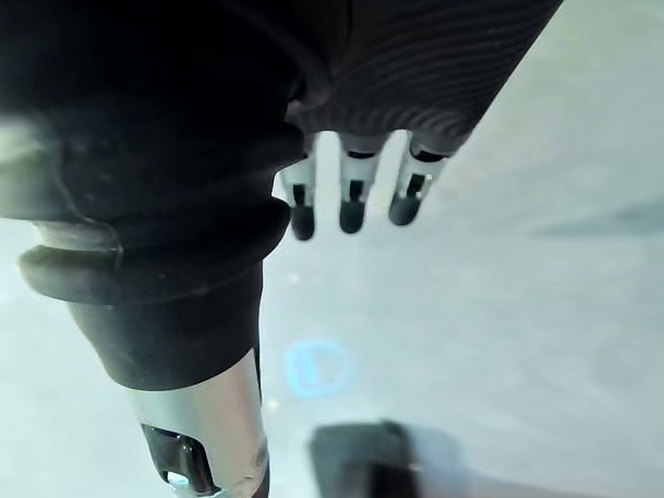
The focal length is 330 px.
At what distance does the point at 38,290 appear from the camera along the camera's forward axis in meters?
0.052

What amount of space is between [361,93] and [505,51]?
0.097ft

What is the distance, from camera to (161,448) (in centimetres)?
7.3

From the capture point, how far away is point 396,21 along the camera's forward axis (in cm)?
5.9

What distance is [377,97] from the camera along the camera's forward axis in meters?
0.078

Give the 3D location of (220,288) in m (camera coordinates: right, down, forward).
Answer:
(-0.021, 0.007, 0.060)

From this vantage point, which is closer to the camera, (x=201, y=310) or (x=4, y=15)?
(x=4, y=15)

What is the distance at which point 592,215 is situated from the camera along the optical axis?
0.516ft

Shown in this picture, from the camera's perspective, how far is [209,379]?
68mm

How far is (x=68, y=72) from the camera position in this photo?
0.126ft

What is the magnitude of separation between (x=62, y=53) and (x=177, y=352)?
48 mm

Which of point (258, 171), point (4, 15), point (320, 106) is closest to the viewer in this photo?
point (4, 15)

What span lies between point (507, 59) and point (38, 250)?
94 millimetres

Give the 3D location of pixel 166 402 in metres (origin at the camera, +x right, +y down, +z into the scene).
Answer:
(-0.035, 0.032, 0.067)

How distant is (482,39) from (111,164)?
0.068m

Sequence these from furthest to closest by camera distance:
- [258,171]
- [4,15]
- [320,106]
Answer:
[320,106] → [258,171] → [4,15]

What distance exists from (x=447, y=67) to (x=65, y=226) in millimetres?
75

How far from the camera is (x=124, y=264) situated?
0.050 m

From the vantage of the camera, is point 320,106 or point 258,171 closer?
point 258,171

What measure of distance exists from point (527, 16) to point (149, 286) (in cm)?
8.0

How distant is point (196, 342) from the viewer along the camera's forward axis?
62 millimetres

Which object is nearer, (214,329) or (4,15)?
(4,15)

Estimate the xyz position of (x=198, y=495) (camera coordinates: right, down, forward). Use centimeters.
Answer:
(-3.4, 6.3, 8.0)
